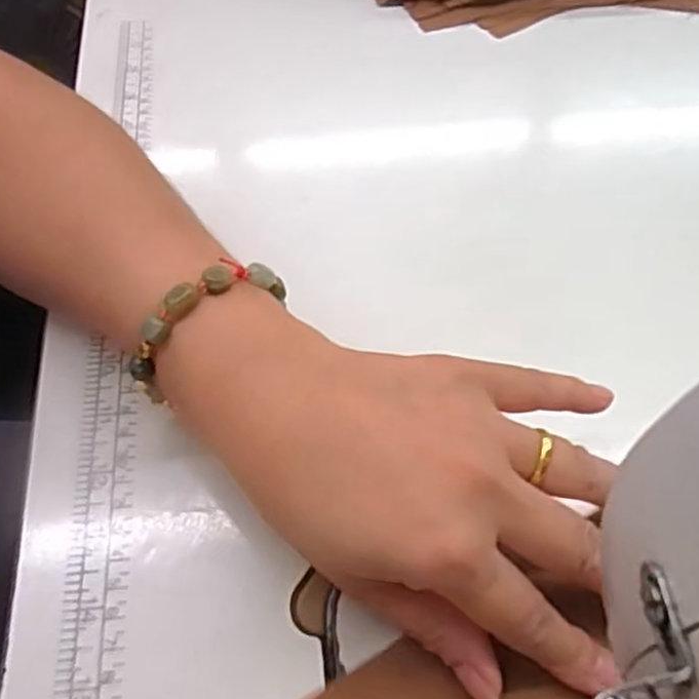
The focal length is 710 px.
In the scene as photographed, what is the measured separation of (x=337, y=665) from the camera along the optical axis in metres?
0.26

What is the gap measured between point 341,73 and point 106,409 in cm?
29.3

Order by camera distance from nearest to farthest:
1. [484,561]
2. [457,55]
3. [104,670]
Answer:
[484,561]
[104,670]
[457,55]

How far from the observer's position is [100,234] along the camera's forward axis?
0.27m

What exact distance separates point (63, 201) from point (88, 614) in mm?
154

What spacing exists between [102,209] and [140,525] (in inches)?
4.88

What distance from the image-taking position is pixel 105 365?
31.2cm

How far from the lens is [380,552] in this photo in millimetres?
234

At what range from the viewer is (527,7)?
0.46 m

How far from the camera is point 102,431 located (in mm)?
298

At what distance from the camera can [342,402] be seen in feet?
0.80

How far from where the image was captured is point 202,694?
0.26 metres

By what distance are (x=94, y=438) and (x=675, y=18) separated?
452 mm

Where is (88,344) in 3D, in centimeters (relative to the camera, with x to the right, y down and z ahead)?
(-11.9, -0.4, 31.7)

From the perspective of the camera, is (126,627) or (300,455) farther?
(126,627)

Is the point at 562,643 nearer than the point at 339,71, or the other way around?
the point at 562,643

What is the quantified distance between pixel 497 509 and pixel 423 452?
1.14 inches

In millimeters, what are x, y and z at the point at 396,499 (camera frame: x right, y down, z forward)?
(14, 46, 231)

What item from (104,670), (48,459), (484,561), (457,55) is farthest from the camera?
(457,55)

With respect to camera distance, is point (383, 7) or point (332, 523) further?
point (383, 7)

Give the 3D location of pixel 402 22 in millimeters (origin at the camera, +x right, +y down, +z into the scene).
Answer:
(36, -221, 455)

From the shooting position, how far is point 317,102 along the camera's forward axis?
0.48m

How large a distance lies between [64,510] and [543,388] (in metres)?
0.19
